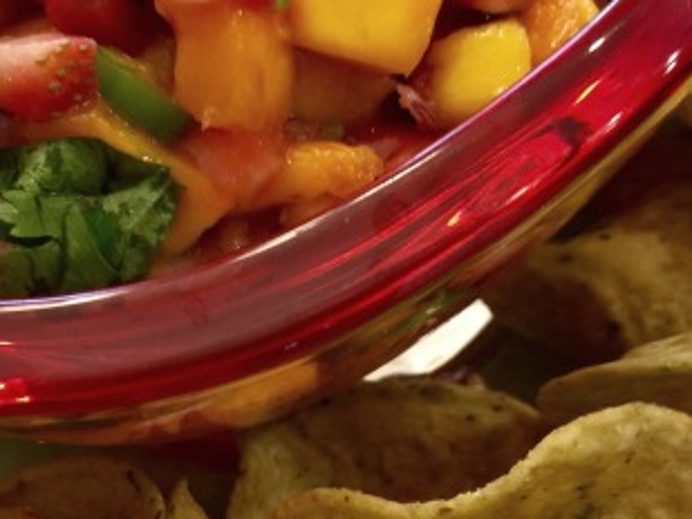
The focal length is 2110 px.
Report the depth value at the tortilla chip at (381, 446). Answer: Depth: 29.2cm.
